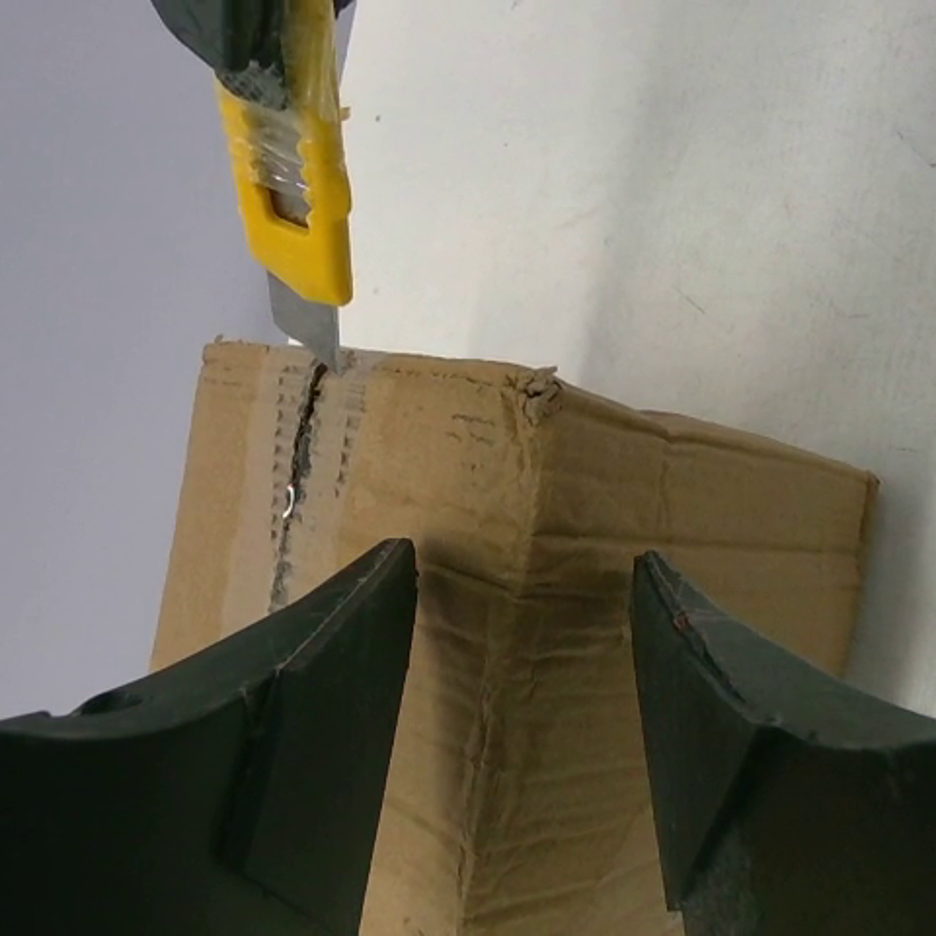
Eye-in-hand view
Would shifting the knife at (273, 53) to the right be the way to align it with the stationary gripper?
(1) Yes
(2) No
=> 1
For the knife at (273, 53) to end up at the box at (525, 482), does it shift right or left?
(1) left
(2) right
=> 2
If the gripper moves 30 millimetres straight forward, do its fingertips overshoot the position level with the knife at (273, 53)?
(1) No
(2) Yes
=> 1
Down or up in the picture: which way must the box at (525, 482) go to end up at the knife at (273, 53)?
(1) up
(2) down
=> 1
